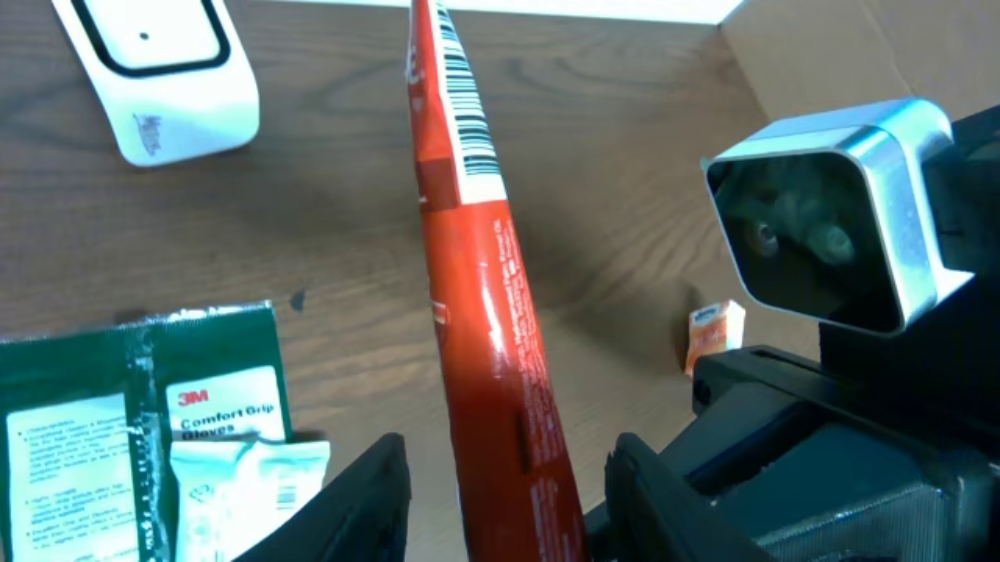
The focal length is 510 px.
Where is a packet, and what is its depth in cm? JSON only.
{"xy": [522, 514], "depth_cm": 7.9}
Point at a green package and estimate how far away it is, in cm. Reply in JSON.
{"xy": [113, 391], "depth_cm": 28.5}
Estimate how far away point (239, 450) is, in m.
0.29
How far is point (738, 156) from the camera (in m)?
0.11
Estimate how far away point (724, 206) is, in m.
0.12
